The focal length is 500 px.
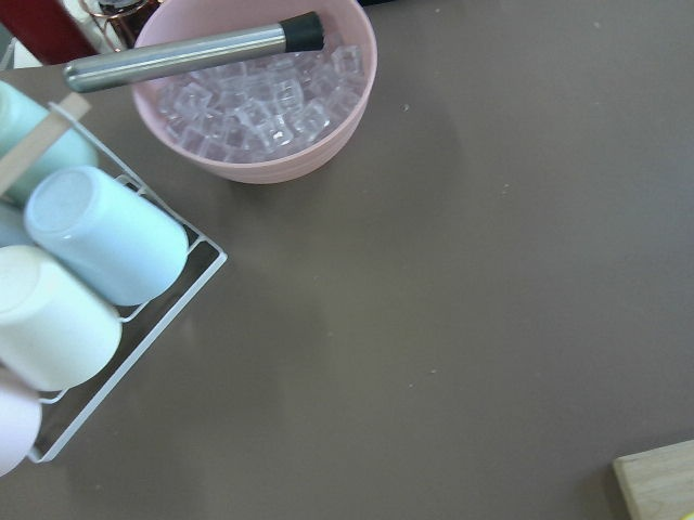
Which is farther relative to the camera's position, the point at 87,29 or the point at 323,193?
the point at 87,29

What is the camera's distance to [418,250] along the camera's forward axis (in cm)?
44.4

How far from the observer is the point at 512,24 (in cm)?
51.2

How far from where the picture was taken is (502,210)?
45.1 centimetres

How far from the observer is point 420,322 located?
42.5 centimetres

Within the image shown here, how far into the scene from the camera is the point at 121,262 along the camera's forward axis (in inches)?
12.53

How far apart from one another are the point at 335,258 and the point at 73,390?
247mm

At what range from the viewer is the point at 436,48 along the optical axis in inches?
19.99

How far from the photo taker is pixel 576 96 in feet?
1.579

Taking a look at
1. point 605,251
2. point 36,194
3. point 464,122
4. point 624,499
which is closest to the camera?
point 36,194

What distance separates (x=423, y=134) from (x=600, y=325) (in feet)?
0.753

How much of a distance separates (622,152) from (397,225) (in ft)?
0.717

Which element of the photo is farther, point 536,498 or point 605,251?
point 605,251

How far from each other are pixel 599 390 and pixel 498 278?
117 mm

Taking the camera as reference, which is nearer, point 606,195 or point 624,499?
point 624,499

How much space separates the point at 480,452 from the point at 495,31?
402mm

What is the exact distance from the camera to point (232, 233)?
460 millimetres

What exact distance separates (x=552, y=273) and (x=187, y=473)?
34.3cm

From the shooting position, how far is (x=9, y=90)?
325 mm

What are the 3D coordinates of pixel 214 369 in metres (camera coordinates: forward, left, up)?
(0.423, 0.112, -0.090)

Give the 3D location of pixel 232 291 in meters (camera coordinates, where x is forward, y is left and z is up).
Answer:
(0.443, 0.101, -0.025)

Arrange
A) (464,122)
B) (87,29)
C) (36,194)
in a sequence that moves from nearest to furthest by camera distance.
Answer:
1. (36,194)
2. (464,122)
3. (87,29)

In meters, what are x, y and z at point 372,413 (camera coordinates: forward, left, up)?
(0.405, -0.020, -0.121)
